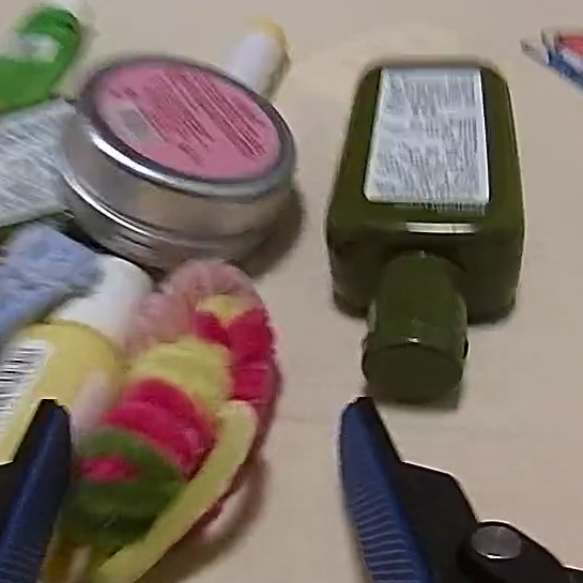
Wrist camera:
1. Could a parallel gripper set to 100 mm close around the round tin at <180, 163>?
yes
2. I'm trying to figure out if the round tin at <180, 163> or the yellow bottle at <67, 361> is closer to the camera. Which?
the yellow bottle
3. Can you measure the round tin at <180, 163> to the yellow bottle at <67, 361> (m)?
Approximately 0.06 m.
